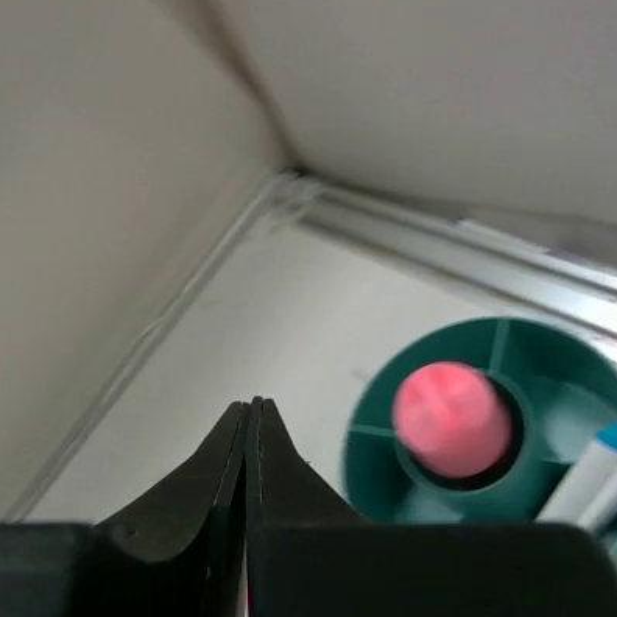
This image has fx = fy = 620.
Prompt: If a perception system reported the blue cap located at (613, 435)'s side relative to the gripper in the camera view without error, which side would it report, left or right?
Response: right

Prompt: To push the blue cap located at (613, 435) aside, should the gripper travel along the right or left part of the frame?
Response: right

